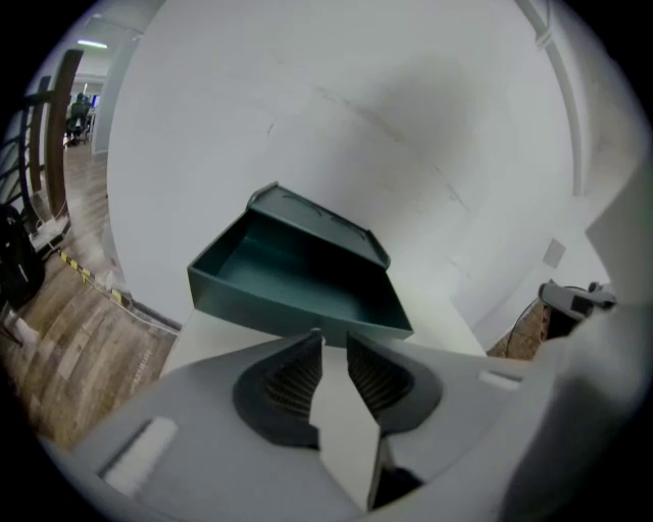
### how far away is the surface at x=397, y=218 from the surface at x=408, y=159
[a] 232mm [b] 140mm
[b]

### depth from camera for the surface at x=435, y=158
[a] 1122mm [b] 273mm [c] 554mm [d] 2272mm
[b]

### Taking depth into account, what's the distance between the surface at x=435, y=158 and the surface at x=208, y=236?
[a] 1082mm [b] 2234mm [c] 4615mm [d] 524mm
[d]

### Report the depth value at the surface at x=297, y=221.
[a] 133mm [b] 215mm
[b]

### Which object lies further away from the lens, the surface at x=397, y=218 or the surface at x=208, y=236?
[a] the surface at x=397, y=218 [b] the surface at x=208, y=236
[a]

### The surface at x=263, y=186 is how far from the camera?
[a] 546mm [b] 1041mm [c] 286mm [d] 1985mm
[c]

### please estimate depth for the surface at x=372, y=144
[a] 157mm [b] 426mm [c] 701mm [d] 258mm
[d]

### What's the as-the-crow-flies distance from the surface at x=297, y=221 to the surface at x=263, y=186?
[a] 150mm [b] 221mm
[a]

